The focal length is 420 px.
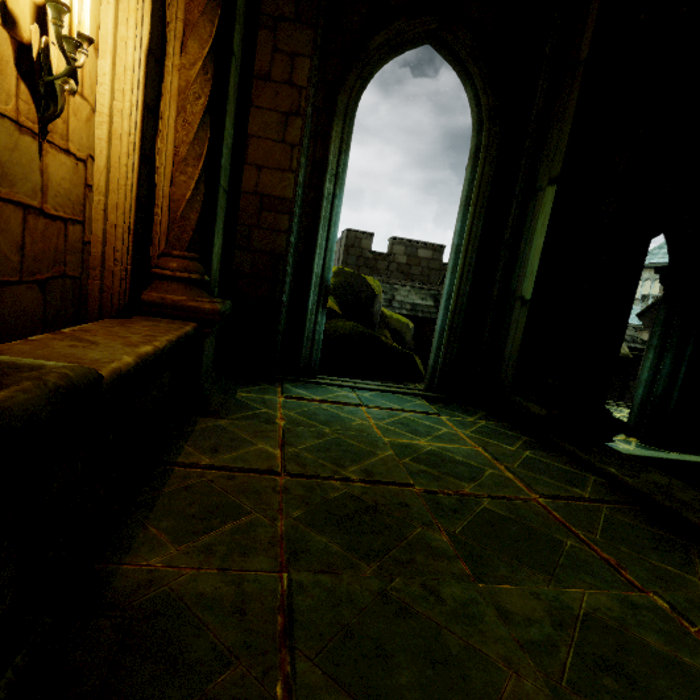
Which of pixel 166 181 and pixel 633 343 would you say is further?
pixel 633 343

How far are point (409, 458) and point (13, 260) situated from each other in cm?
346

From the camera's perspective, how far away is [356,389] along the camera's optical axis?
640cm

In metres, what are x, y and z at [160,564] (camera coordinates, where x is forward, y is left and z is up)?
(2.07, 0.97, -1.10)

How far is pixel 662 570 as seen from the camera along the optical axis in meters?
2.87

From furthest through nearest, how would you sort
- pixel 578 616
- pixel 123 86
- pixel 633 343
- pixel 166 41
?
pixel 633 343, pixel 166 41, pixel 123 86, pixel 578 616

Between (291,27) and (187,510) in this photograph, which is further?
(291,27)

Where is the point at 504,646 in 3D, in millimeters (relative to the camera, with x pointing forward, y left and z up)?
(1910, -693, -1344)

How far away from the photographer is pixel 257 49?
212 inches

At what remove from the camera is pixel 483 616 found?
81.8 inches

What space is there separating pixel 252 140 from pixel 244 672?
5.71m

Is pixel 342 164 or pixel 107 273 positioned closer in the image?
pixel 107 273

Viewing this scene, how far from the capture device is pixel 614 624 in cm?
226

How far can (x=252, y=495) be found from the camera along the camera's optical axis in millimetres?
2900

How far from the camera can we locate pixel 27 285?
265 cm

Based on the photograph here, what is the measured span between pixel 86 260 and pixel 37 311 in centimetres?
81

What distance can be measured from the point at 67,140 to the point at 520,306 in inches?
215

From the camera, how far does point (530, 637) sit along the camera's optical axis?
80.7 inches

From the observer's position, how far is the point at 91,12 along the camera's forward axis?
122 inches

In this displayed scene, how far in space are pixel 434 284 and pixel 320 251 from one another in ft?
50.0

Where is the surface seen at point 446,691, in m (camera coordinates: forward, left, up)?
(1.63, -0.37, -1.33)

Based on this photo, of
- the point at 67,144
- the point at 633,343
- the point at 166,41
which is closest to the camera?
the point at 67,144

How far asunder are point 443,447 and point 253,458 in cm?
213
